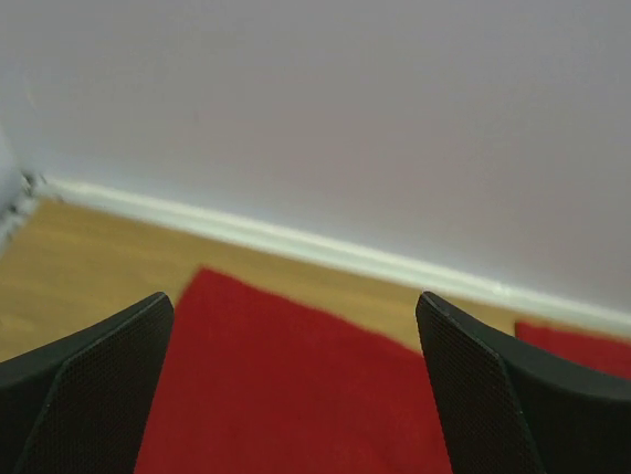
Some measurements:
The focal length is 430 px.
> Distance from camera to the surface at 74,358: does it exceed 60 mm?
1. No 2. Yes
2
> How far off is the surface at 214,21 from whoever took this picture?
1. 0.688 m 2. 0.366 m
2
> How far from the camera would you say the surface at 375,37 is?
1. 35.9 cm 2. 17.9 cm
1
